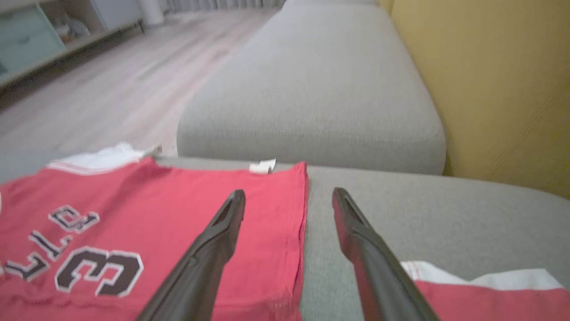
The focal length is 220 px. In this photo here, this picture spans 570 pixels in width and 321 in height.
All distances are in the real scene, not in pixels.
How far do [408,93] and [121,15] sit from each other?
2.85 metres

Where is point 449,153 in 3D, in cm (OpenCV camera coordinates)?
(34.7, -5.2, 45.6)

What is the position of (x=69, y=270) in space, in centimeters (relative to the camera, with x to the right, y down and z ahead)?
(-20.2, 8.6, 19.6)

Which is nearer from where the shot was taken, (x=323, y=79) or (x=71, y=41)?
(x=323, y=79)

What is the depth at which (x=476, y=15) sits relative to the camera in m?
0.40

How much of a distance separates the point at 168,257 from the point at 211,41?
228.2 cm

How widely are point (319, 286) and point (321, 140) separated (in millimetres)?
273

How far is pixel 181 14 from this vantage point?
297.5 centimetres

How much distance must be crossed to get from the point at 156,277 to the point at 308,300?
0.433 feet

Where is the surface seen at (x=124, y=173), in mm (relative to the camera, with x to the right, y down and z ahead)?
(-214, -7, 288)

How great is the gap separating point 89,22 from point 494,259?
9.938 feet

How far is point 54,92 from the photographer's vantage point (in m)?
1.47

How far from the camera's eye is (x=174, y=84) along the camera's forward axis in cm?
138.5

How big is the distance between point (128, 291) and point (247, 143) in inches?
11.96

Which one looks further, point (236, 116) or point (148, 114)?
point (148, 114)

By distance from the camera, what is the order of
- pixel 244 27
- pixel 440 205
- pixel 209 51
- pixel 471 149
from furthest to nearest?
pixel 244 27 > pixel 209 51 > pixel 471 149 > pixel 440 205

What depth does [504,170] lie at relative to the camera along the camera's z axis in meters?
0.35

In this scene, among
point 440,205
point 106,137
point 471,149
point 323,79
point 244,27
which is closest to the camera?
point 440,205

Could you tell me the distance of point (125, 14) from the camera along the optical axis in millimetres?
2106

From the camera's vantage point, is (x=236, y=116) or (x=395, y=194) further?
(x=236, y=116)

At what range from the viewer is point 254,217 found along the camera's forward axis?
0.23m

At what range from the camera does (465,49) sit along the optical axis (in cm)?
43.0

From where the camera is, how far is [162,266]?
19.5 centimetres
